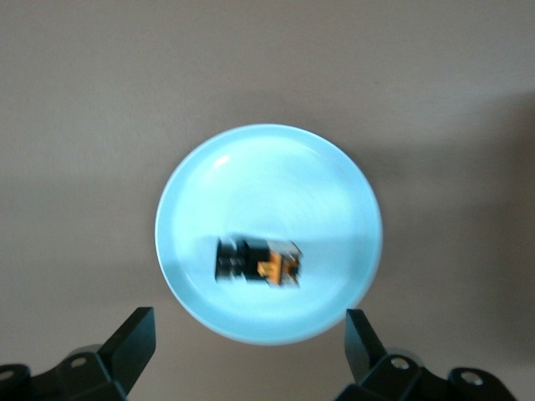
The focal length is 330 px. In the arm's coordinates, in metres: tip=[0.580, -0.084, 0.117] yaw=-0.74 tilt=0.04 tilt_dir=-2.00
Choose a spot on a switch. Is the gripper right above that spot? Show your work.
Switch: pixel (258, 260)
Where the gripper would land: (255, 271)
Gap right in the image: about 0.003 m
Gap up in the image: about 0.008 m
Image right, in the arm's axes = (cos(yaw), sin(yaw)) = (cos(-0.74), sin(-0.74)) = (0.738, -0.674)
Image up, in the arm's axes = (-sin(yaw), cos(yaw)) = (0.674, 0.738)
Move = gap right * image right + gap up * image up = 0.003 * (0.738, -0.674) + 0.008 * (0.674, 0.738) = (0.008, 0.004) m
New position = tip + move = (0.580, -0.084) + (0.008, 0.004) = (0.588, -0.080) m
Length of the move = sqrt(0.008^2 + 0.004^2) = 0.009 m
Lined up (within 0.02 m)? 0.009 < 0.02, so yes
